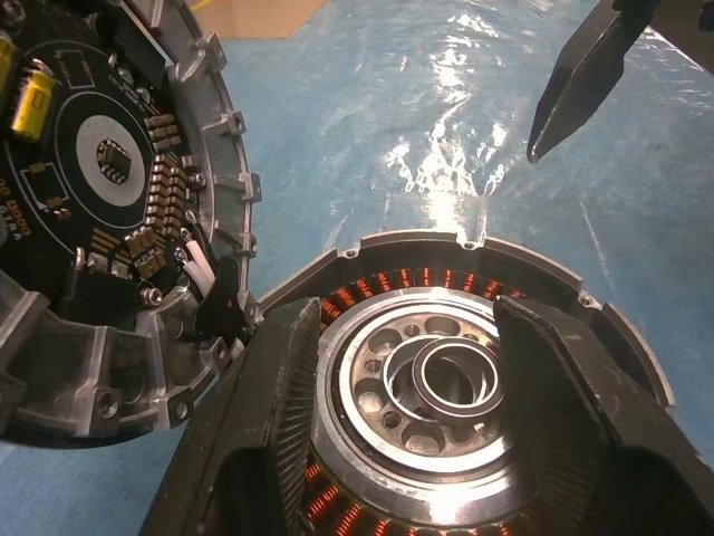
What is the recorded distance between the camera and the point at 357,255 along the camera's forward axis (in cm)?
13.2

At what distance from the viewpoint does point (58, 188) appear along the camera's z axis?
77 mm

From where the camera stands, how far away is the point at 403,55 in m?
0.373

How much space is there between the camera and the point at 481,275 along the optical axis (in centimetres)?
12.8

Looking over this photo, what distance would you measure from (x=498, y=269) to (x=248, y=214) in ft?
0.244

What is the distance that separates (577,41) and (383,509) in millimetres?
146

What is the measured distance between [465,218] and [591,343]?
130 mm

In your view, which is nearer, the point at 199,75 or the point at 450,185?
the point at 199,75

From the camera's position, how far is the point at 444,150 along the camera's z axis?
0.243 meters

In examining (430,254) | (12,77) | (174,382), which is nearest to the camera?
(12,77)

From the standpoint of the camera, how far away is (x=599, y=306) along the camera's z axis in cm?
13.3

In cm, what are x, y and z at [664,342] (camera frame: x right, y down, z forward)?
(9.2, 2.2, 13.1)

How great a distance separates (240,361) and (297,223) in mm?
128

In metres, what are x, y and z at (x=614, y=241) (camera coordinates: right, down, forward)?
(0.101, -0.012, 0.172)

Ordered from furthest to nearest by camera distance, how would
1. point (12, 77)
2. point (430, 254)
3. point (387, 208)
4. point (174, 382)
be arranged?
point (387, 208) → point (430, 254) → point (174, 382) → point (12, 77)

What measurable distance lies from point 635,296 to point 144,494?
6.25 inches

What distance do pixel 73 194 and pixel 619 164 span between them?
230 mm

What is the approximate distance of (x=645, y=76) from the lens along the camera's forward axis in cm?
30.3

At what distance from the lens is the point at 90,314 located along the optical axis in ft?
0.255

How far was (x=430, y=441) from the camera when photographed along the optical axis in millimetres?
96

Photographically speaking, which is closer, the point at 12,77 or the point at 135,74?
the point at 12,77

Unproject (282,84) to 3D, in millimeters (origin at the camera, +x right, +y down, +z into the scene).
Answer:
(-58, -144, 335)

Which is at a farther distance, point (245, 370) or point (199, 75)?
point (199, 75)
